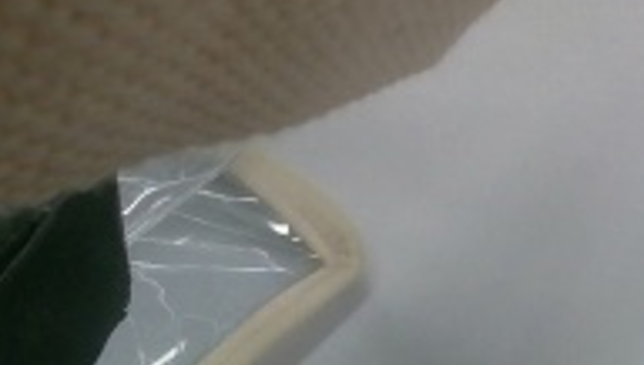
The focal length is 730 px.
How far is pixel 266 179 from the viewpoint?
182 mm

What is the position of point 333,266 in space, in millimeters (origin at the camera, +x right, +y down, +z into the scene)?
(3, 19, 165)

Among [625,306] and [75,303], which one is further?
[625,306]

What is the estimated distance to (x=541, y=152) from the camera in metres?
0.207

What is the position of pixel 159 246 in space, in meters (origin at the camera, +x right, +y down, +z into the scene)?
(-0.036, 0.014, 0.169)

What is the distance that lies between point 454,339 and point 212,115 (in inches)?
4.82

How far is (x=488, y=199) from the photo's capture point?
19.3cm

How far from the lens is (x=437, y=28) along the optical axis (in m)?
0.075

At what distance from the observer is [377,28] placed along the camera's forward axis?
0.064 m

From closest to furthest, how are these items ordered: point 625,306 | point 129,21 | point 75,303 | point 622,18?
1. point 129,21
2. point 75,303
3. point 625,306
4. point 622,18

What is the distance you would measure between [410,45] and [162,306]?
4.18 inches

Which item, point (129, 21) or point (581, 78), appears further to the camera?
point (581, 78)

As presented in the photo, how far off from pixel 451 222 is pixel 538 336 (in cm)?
3.6

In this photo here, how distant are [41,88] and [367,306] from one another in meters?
0.136

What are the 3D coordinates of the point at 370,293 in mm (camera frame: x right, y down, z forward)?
(12, 25, 171)

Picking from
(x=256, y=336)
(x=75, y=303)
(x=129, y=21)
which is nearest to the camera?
(x=129, y=21)

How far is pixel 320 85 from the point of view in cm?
6.5

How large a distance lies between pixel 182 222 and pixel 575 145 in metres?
0.115

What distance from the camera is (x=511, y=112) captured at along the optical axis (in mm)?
218

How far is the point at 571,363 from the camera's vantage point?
0.163 m

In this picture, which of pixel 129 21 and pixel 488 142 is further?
pixel 488 142

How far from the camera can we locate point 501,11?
0.252 metres
